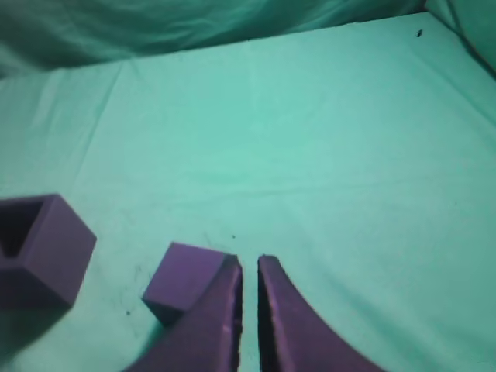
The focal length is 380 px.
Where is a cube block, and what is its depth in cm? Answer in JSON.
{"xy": [184, 277], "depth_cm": 30.2}
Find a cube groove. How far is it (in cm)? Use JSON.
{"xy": [46, 248], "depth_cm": 33.4}
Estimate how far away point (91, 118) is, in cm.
58.8
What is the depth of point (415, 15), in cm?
62.4
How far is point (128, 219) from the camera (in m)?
0.429
